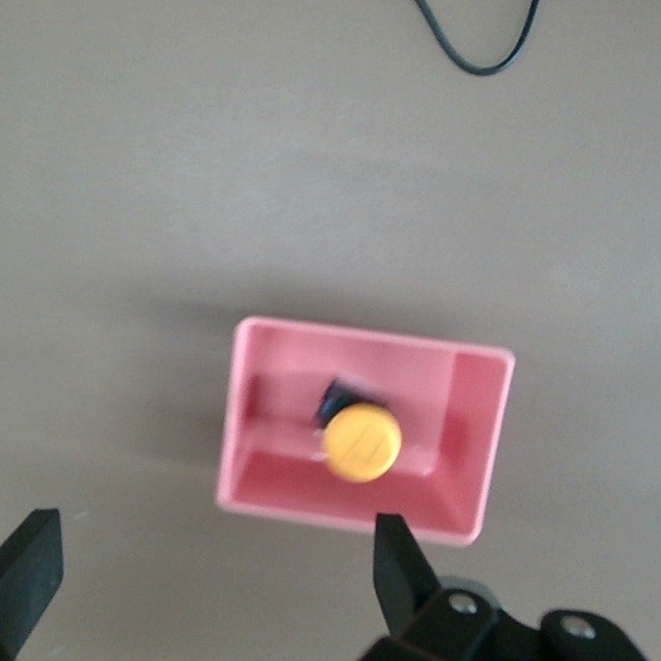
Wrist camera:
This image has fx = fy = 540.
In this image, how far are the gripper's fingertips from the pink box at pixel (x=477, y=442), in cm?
19.0 cm
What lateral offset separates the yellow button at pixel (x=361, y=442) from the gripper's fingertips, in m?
0.064 m right
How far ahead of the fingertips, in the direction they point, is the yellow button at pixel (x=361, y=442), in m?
0.106 m
